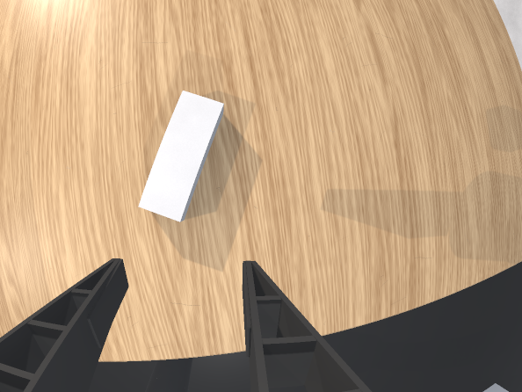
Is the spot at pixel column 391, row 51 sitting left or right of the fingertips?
Right
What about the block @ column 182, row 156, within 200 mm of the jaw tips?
Yes
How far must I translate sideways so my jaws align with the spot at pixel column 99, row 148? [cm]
8.2 cm to the left
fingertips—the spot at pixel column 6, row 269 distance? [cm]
20.9 cm
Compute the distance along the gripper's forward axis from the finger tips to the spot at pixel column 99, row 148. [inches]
4.7 in
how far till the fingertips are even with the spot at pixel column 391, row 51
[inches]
6.5 in
